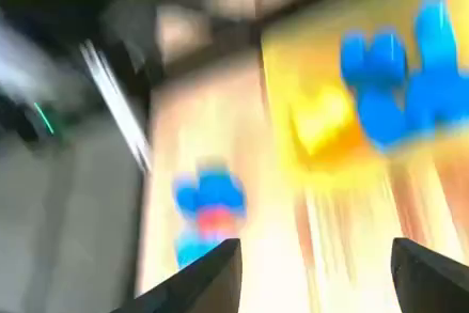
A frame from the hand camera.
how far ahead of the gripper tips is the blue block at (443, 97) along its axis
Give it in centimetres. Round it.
22 cm
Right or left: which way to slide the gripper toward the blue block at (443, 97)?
Right
